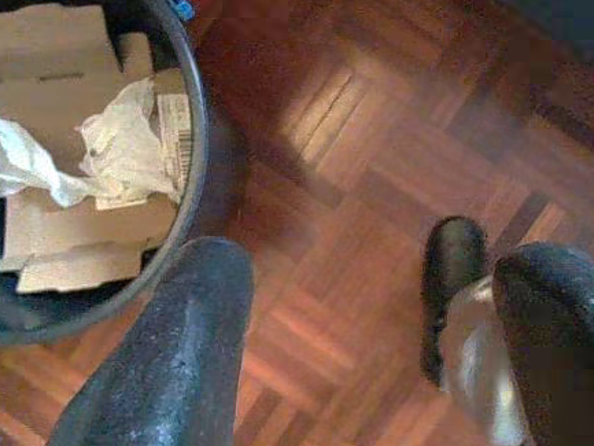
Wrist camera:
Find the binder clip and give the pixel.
I don't see any binder clip in this image.
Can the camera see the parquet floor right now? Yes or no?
Yes.
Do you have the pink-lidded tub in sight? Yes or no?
No.
